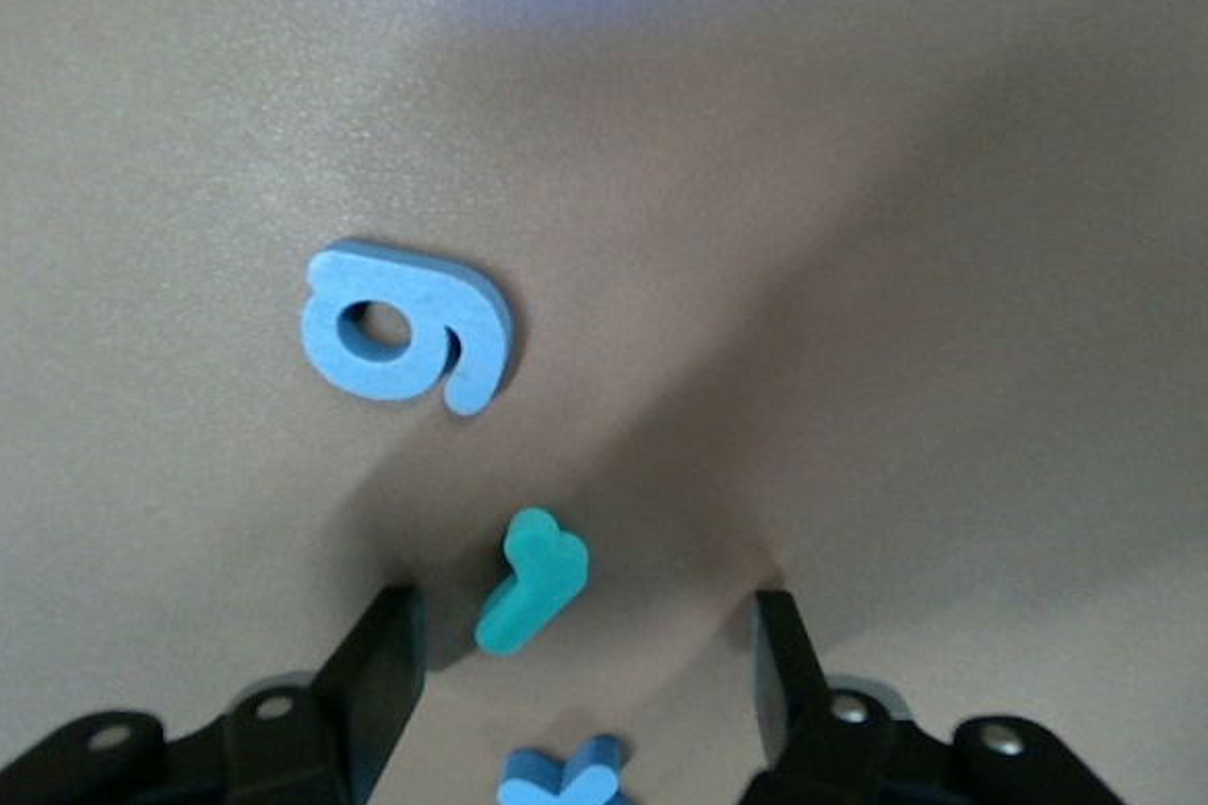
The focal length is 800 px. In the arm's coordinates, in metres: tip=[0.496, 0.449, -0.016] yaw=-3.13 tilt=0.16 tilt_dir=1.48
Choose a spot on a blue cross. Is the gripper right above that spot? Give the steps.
Blue cross: at (564, 787)
Spot straight below the gripper: (594, 626)
Offset right in the image ≈ -0.005 m
Offset up in the image ≈ -0.025 m
Image right, in the arm's axes = (cos(yaw), sin(yaw)) = (cos(-3.13), sin(-3.13)) = (-1.000, -0.012)
Image up, in the arm's axes = (-sin(yaw), cos(yaw)) = (0.012, -1.000)
Move = offset right × image right + offset up × image up = -0.005 × (-1.000, -0.012) + (-0.025) × (0.012, -1.000) = (0.005, 0.025) m
Target = tip + move = (0.496, 0.449) + (0.005, 0.025) = (0.501, 0.474) m
Length of the move = √(0.005² + 0.025²) = 0.025 m
Lined up (within 0.02 m)? 0.025 ≥ 0.02, so no
